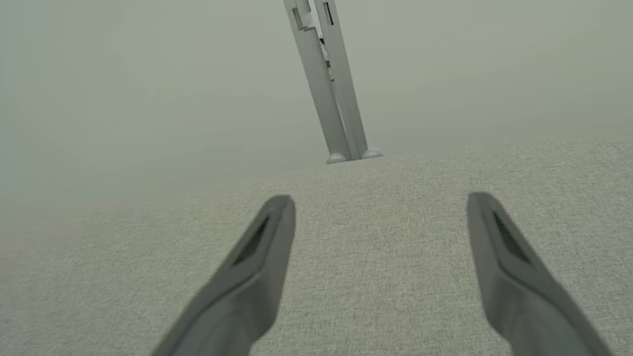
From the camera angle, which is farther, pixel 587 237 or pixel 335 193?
pixel 335 193

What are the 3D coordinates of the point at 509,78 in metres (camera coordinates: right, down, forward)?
(0.308, -0.158, 0.663)

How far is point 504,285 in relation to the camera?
0.08m

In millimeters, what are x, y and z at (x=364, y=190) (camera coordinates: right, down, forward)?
(46, 12, 410)

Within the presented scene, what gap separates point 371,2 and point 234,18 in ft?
0.74

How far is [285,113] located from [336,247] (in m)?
0.49

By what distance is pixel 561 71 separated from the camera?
2.101 ft

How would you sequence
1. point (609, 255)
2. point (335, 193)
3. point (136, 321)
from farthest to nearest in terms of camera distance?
point (335, 193), point (136, 321), point (609, 255)

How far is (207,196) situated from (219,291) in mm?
425

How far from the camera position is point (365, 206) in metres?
0.38

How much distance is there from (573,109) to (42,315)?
0.73 meters

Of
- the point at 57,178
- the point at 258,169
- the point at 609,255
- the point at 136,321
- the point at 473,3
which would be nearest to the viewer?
the point at 609,255

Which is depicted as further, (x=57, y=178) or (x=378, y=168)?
(x=57, y=178)

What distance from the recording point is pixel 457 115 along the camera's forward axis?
71.4cm

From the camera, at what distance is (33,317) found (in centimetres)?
37.4

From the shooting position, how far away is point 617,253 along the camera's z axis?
0.26 meters

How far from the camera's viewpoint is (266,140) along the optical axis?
82.7cm

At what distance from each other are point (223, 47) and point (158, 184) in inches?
13.12

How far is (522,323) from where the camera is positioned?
75mm

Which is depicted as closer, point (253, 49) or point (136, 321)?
point (136, 321)

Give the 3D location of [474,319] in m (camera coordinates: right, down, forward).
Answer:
(0.092, 0.082, 0.246)

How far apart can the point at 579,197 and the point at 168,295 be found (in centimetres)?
32.2

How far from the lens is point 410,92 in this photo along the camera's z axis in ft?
2.34
